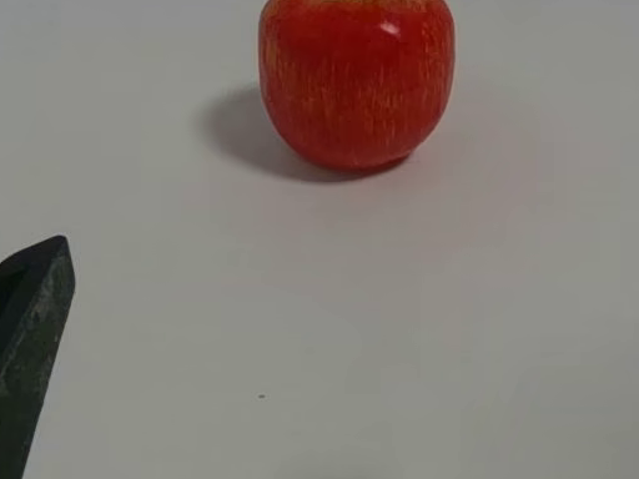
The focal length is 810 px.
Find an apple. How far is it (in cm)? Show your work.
Pixel: (353, 30)
Edges: (260, 68), (453, 68)
Apparent size = 453 − 260 = 193 px
Actual size ≈ 8.1 cm
Distance from the camera = focal length × actual size ÷ apparent size = 810 × 8.1 ÷ 193 = 34.0 cm
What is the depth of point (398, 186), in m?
0.350
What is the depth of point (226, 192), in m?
0.352
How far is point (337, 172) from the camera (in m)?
0.360
